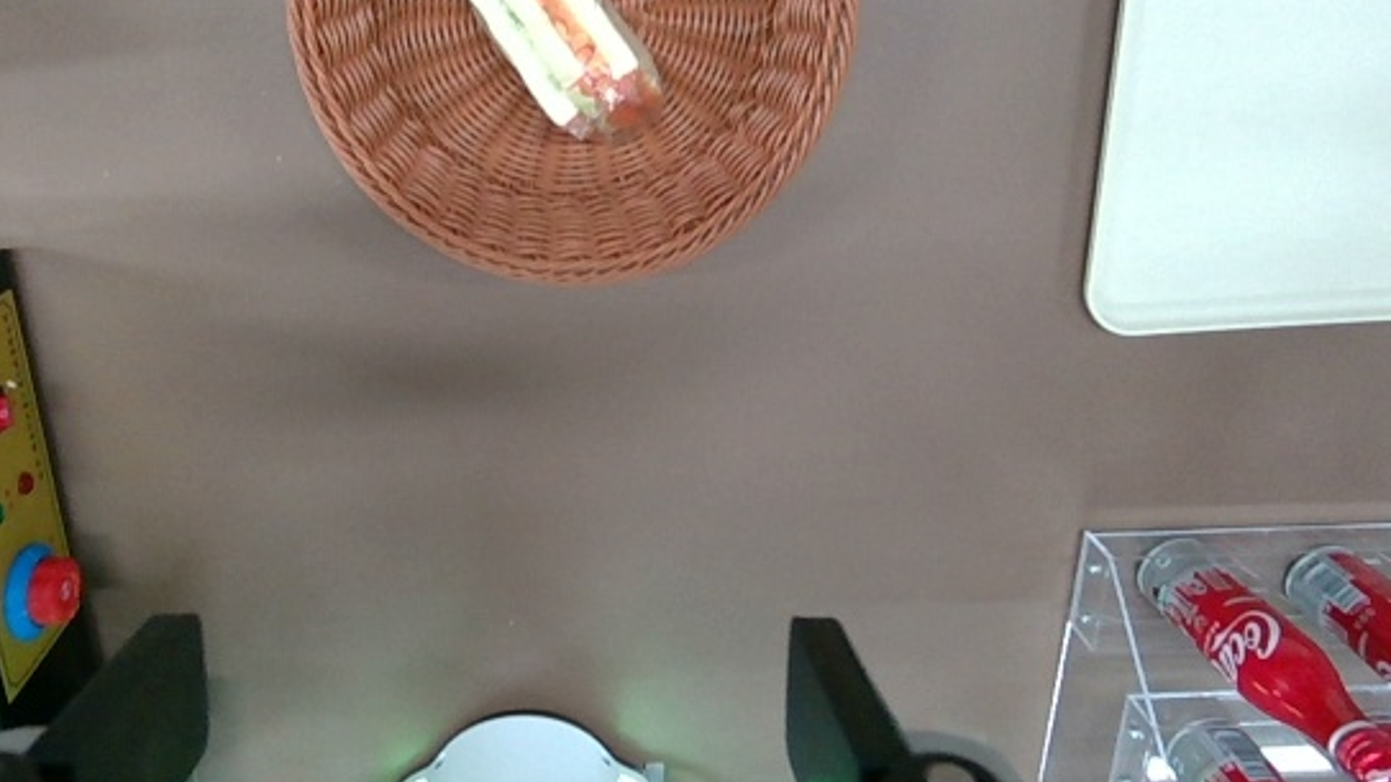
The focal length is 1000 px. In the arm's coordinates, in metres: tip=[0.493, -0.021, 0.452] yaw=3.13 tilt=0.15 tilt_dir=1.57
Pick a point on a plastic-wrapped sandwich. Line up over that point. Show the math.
Plastic-wrapped sandwich: pixel (580, 57)
Going straight down, the gripper lands at: (550, 168)
Offset right in the image ≈ 0.016 m
Offset up in the image ≈ 0.070 m
Image right, in the arm's axes = (cos(yaw), sin(yaw)) = (cos(3.13), sin(3.13)) = (-1.000, 0.012)
Image up, in the arm's axes = (-sin(yaw), cos(yaw)) = (-0.012, -1.000)
Move = offset right · image right + offset up · image up = 0.016 · (-1.000, 0.012) + 0.070 · (-0.012, -1.000) = (-0.017, -0.070) m
New position = tip + move = (0.493, -0.021) + (-0.017, -0.070) = (0.476, -0.091) m
Length of the move = √((-0.017)² + (-0.070)²) = 0.072 m
Lined up to begin with (within 0.02 m)? 0.072 ≥ 0.02, so no
